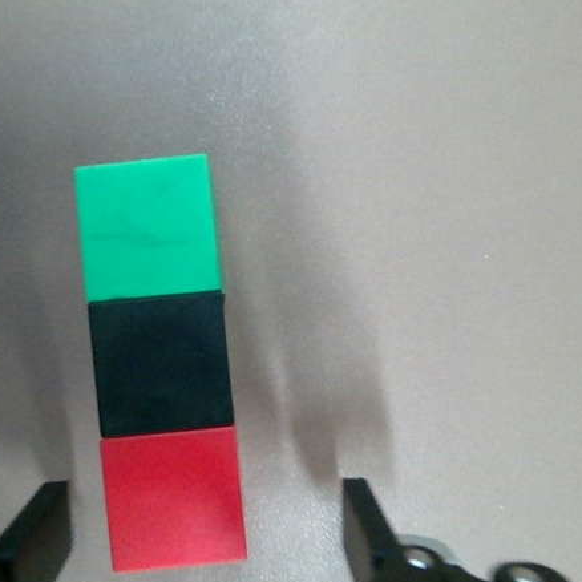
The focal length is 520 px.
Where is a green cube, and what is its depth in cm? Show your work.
Pixel: (144, 223)
Edges: (140, 161), (154, 296)
Apparent size = √((154 − 140)² + (296 − 161)²) = 136 px
True size ≈ 3.5 cm
Distance = focal length × true size ÷ apparent size = 520 × 3.5 ÷ 136 = 13.4 cm
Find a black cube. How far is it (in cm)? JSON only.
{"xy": [161, 360], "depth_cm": 13.0}
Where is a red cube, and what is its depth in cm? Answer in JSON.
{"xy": [174, 497], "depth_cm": 12.8}
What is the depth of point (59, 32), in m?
0.17
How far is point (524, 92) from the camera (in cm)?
17.3
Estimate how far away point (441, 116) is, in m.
0.17
